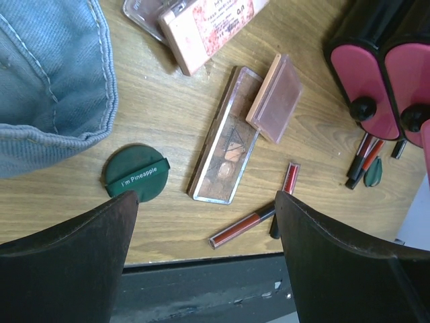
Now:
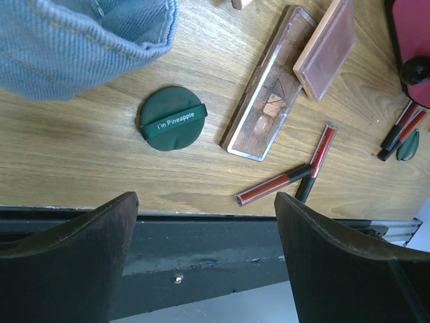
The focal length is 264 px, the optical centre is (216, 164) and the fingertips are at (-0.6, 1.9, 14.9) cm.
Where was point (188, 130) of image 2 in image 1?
[152, 183]
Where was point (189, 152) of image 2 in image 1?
[157, 203]
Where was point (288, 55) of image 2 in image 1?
[241, 107]
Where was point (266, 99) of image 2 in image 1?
[225, 148]
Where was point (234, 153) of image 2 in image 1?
[201, 199]
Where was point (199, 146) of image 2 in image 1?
[167, 196]
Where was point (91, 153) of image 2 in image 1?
[57, 215]
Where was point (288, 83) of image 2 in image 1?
[245, 131]
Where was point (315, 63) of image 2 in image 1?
[265, 113]
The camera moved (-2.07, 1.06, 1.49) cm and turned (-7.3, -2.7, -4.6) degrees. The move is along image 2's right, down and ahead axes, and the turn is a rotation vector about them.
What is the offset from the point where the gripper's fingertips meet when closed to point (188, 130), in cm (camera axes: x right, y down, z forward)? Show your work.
Match in image 1: (152, 183)
Lens distortion: small
Without the rotation = (152, 183) rotated by (7.3, 2.7, 4.6) degrees = (165, 145)
Parallax in x = 165 - 188 = -23 px
Pixels from centre = 165 - 216 = -51 px
Depth = (focal length × move right - pixels from centre × move ahead) / parallax = (264 × (-2.07) - (-51) × 1.49) / (-23) = (-546.48 - (-75.99)) / (-23) = -470.49 / (-23) = 20.5 cm
Right of the camera = (x - centre x) × depth / focal length = (188 - 216) × 20.5 / 264 = -2.2 cm
Down from the camera = (y - centre y) × depth / focal length = (130 - 164) × 20.5 / 264 = -2.6 cm
Offset = (right, down, depth) - fingertips = (-2.2, -2.6, 20.5) - (-0.6, 1.9, 14.9) = (-1.6, -4.5, 5.6) cm
Would the fingertips close on that exact spot? no
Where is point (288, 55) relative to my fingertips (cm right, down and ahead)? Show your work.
Match in image 1: (241, 107)
Lens distortion: small
Without the rotation = (241, 107) rotated by (7.3, 2.7, 4.6) degrees = (261, 73)
Parallax in x = 261 - 288 = -27 px
Pixels from centre = 261 - 216 = 45 px
Depth = (focal length × move right - pixels from centre × move ahead) / parallax = (264 × (-2.07) - 45 × 1.49) / (-27) = (-546.48 - 67.05) / (-27) = -613.53 / (-27) = 22.7 cm
Right of the camera = (x - centre x) × depth / focal length = (288 - 216) × 22.7 / 264 = 6.2 cm
Down from the camera = (y - centre y) × depth / focal length = (55 - 164) × 22.7 / 264 = -9.4 cm
Offset = (right, down, depth) - fingertips = (6.2, -9.4, 22.7) - (-0.6, 1.9, 14.9) = (6.8, -11.3, 7.8) cm
Would the fingertips close on that exact spot? no
